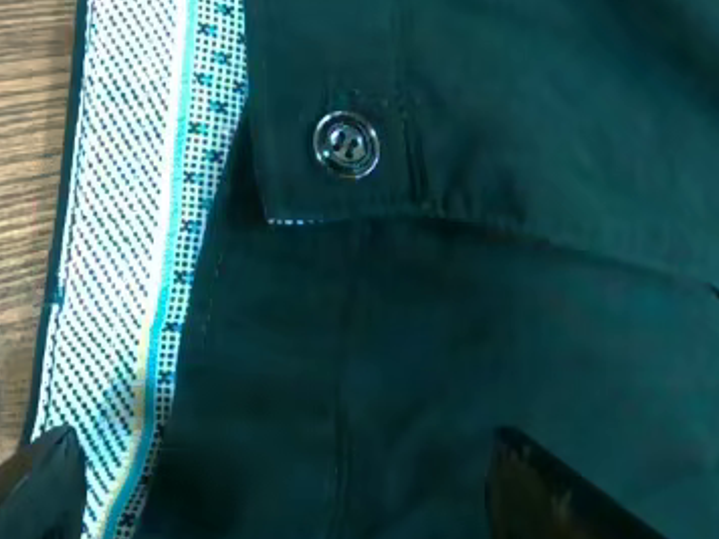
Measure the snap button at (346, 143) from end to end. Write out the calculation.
Real span ≈ 1.3 cm
Edges: (346, 112), (346, 176)
Apparent span = 176 - 112 = 64 px
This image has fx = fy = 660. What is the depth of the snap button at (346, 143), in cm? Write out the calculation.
Distance from the camera = focal length · real span / apparent span = 660 · 1.3 / 64 = 13.4 cm
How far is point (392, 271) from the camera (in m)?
0.140
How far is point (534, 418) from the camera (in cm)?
15.5
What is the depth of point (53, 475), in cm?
8.3
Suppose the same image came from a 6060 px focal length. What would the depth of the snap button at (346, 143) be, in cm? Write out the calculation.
Distance from the camera = focal length · real span / apparent span = 6060 · 1.3 / 64 = 123.1 cm
